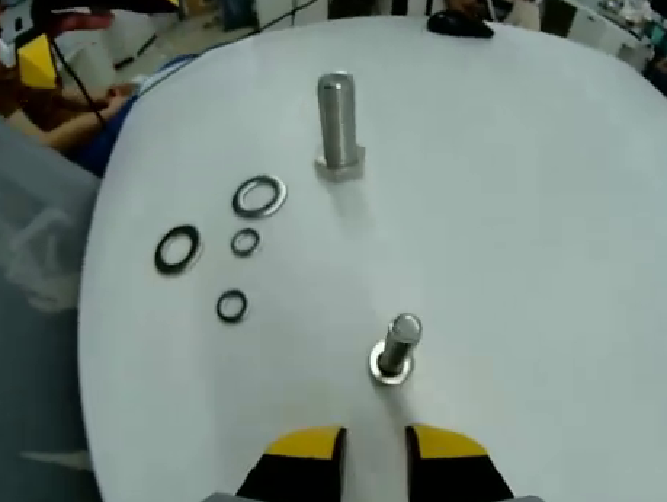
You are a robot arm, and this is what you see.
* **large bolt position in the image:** (336, 118)
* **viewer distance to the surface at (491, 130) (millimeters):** 215
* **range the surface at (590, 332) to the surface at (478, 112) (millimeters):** 197
